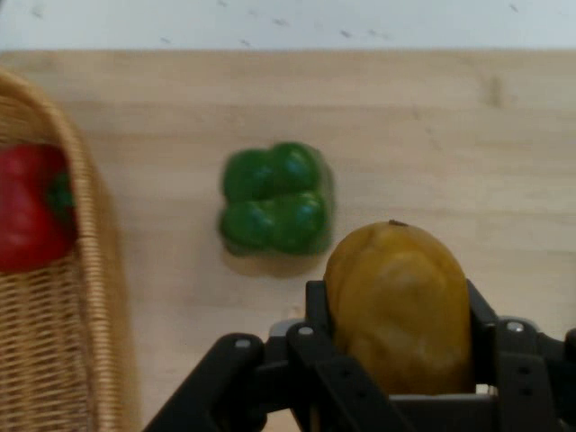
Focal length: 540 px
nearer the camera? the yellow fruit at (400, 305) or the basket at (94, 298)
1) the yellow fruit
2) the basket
1)
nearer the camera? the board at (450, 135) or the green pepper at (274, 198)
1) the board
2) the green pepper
2)
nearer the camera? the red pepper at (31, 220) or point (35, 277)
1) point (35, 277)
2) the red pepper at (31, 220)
2)
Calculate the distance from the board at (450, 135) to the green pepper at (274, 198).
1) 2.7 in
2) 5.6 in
2)
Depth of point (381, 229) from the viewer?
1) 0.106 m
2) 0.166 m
2)
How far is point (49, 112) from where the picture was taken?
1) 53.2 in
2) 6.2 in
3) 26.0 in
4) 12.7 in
4)
